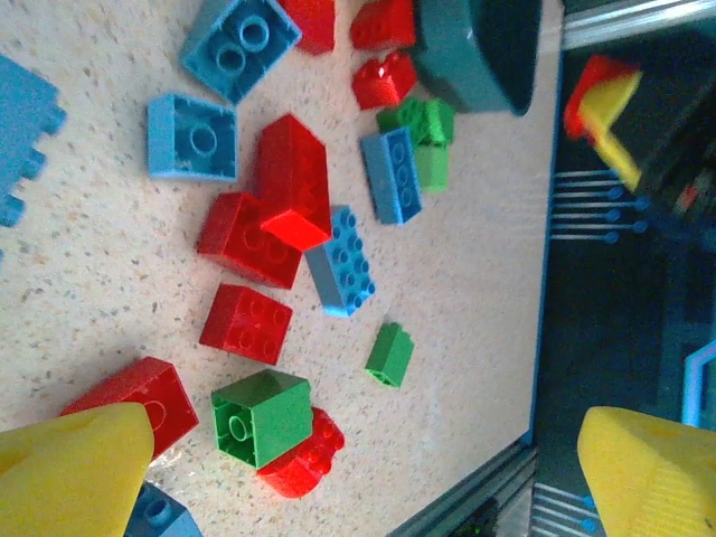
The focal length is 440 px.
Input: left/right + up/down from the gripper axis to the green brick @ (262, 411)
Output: Left 0.048 metres, down 0.080 metres
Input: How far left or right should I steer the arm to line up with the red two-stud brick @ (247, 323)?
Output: Left 0.056 metres
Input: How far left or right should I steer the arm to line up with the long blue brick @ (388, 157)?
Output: Right 0.015 metres
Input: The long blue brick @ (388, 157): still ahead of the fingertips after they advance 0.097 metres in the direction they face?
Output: Yes
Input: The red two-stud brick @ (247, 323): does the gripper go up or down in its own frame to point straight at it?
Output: Down
